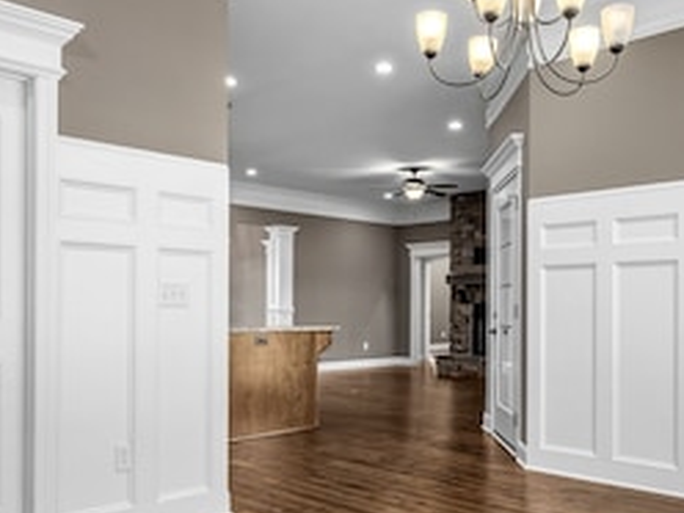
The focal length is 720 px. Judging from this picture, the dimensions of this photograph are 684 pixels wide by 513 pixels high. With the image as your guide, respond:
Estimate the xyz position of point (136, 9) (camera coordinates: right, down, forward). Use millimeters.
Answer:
(-933, -1113, 3440)

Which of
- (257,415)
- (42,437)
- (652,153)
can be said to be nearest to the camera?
(42,437)

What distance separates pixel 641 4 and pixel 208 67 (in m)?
2.54

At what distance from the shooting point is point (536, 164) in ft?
15.6

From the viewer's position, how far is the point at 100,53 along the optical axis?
131 inches

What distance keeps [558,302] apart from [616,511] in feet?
4.65

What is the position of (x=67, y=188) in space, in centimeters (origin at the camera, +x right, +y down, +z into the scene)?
(-117, -27, 316)

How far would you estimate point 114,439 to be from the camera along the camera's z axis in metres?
3.24

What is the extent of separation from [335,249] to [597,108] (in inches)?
337

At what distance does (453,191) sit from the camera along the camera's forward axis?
11.6 m

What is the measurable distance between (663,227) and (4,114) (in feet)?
11.3

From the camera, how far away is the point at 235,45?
5.36m

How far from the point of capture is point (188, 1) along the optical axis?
143 inches

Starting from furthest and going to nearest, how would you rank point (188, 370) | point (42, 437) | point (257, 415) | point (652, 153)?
1. point (257, 415)
2. point (652, 153)
3. point (188, 370)
4. point (42, 437)

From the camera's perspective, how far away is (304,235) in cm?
1239

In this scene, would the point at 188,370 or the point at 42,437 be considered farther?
the point at 188,370

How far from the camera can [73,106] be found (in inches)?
127

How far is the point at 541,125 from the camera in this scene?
15.6 ft

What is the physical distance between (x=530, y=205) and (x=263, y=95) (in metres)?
2.91

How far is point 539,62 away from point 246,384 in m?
3.43

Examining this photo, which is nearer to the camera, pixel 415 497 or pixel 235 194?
pixel 415 497

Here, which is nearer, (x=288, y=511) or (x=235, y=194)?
(x=288, y=511)

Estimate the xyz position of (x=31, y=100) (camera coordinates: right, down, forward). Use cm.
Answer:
(-128, -63, 310)
